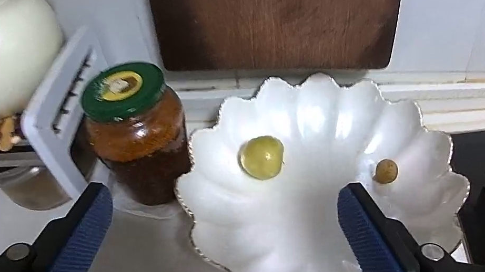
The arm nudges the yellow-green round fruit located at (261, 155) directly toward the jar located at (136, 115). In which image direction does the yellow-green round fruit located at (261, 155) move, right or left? left
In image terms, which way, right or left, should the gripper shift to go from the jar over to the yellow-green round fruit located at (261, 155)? right
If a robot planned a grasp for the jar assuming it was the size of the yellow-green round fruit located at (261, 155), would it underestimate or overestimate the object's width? underestimate
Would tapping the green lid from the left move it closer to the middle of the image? yes
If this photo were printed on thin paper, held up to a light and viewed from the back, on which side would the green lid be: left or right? right
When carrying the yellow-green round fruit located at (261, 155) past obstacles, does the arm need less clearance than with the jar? yes
